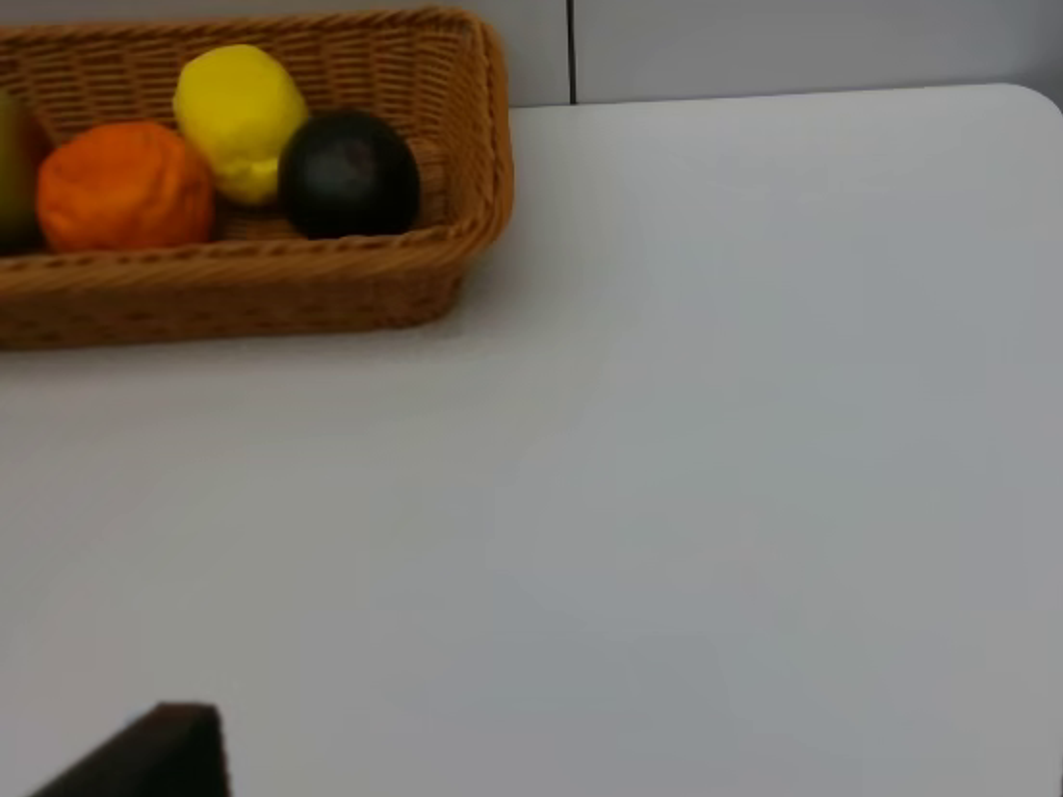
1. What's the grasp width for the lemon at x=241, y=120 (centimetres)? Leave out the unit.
5.5
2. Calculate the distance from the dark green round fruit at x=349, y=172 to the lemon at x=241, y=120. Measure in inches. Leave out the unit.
2.4
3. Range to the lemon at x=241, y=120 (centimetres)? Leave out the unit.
52.9
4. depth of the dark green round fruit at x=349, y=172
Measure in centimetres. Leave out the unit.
51.1
